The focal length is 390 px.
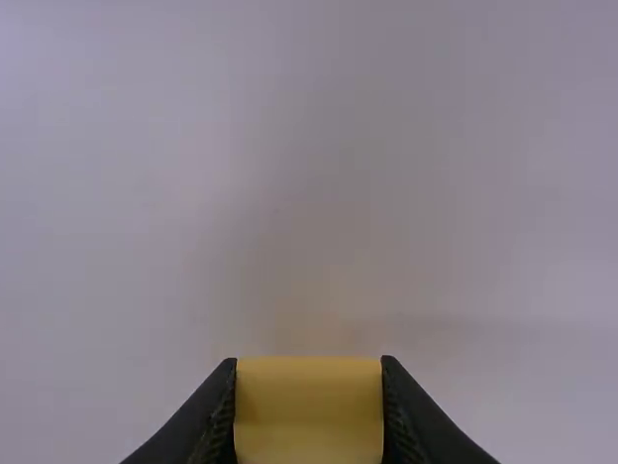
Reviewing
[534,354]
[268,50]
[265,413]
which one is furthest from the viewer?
[534,354]

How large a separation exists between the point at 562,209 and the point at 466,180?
3.1 centimetres

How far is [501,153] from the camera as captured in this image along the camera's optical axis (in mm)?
110

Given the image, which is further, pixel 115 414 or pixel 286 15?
pixel 115 414

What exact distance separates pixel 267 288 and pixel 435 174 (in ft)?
0.197

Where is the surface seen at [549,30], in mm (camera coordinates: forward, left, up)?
(102, -63, 53)

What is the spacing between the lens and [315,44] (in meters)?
0.103

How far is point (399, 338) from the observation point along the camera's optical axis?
12.6cm

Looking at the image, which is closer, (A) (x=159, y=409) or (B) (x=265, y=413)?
(B) (x=265, y=413)

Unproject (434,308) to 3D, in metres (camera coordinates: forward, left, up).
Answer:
(0.123, -0.040, -0.024)

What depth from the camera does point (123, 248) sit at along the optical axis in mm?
117

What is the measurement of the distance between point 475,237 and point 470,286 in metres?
0.016

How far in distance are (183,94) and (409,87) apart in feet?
0.201

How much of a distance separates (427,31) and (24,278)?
0.453 ft

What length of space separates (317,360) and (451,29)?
0.091m

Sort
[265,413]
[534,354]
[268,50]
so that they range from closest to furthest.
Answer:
[265,413] < [268,50] < [534,354]

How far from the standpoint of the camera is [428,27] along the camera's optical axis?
102 mm

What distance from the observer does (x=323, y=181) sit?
0.112m

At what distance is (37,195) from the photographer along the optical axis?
11.2 cm

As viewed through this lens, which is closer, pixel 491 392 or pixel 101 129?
pixel 101 129

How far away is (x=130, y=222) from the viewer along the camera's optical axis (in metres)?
0.115

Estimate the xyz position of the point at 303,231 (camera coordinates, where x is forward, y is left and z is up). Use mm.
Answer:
(116, 2, 0)

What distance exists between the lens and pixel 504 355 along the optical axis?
12.8cm
